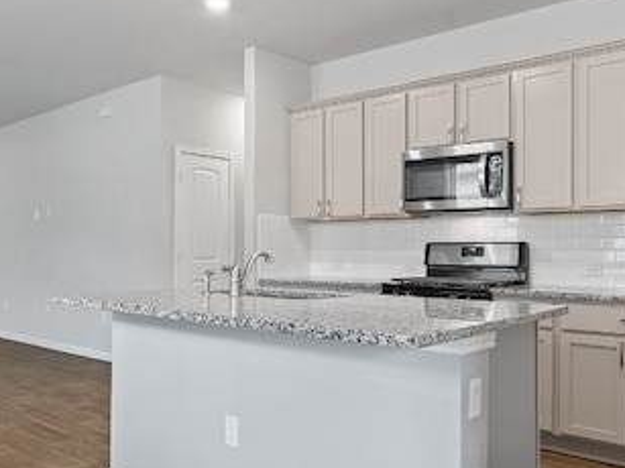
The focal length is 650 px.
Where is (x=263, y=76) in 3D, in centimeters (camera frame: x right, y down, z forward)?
(-37, -121, 516)

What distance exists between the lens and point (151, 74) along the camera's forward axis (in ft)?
19.2

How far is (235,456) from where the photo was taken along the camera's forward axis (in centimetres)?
239

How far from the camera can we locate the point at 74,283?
22.5 feet

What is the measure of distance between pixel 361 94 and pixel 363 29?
0.44 m

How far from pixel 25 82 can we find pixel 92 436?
3.66 metres

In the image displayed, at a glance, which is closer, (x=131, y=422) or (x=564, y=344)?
(x=131, y=422)

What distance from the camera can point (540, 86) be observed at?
391 centimetres

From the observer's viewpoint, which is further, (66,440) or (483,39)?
(483,39)

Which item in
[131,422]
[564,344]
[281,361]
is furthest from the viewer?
[564,344]

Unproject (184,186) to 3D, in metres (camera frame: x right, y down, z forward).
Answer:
(-1.15, -0.42, 5.97)

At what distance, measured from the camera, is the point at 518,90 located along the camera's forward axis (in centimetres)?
401

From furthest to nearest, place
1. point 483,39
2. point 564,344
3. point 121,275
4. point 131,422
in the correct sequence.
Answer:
1. point 121,275
2. point 483,39
3. point 564,344
4. point 131,422

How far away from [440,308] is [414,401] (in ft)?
1.56

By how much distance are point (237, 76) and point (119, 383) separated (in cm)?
361

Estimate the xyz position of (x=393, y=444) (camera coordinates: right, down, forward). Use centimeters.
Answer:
(24, 63, 190)

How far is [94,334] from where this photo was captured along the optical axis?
6.46 meters

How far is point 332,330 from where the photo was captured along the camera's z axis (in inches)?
67.4

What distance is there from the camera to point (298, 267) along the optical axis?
209 inches

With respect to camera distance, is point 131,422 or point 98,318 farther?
point 98,318

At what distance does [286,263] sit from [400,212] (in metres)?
1.12

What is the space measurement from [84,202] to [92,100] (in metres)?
1.02

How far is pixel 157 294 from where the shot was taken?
299 centimetres
